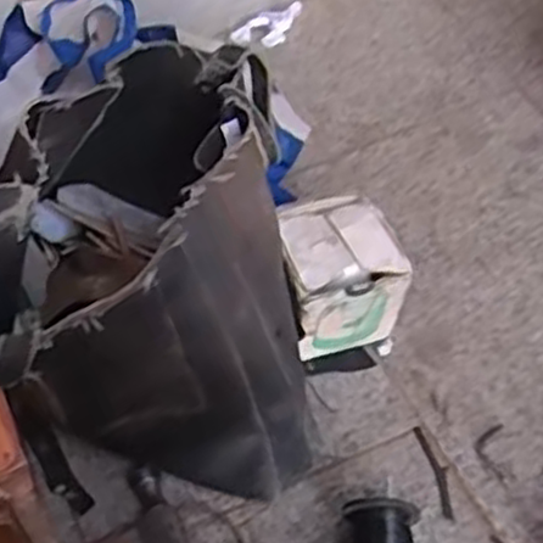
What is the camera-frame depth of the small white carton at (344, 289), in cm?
76.7
